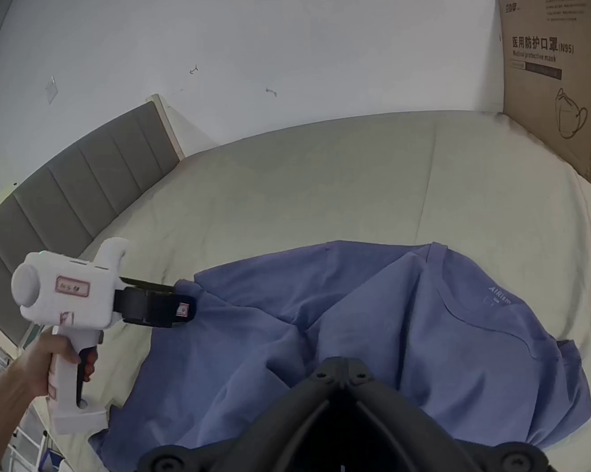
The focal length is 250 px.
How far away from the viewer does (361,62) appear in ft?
2.568

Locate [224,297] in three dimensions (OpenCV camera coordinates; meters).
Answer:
(-0.092, 0.076, 0.314)

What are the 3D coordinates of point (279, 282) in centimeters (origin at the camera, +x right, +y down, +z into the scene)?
(-2.0, 5.6, 30.1)

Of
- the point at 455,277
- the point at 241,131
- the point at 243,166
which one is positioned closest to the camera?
the point at 455,277

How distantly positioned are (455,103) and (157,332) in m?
1.106

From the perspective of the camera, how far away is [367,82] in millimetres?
825

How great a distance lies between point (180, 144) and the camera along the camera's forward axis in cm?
123.2

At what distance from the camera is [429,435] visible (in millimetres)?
46

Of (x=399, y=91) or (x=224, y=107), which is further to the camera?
(x=224, y=107)

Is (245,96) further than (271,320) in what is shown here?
Yes

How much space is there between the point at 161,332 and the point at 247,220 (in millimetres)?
241

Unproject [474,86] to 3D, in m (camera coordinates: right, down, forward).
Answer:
(0.635, -0.586, 0.684)

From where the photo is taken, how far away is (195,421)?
19.1 centimetres

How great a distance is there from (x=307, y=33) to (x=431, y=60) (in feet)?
1.522

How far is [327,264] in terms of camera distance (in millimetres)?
293

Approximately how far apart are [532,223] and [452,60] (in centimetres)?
78.3

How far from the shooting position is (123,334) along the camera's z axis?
0.322 m

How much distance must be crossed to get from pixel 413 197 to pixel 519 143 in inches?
16.43

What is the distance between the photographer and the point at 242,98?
1003mm

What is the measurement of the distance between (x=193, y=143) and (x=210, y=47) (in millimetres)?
491

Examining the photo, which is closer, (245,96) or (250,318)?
(250,318)

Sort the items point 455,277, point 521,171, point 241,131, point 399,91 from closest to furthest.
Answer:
1. point 455,277
2. point 521,171
3. point 399,91
4. point 241,131

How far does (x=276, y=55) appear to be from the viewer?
2.792ft
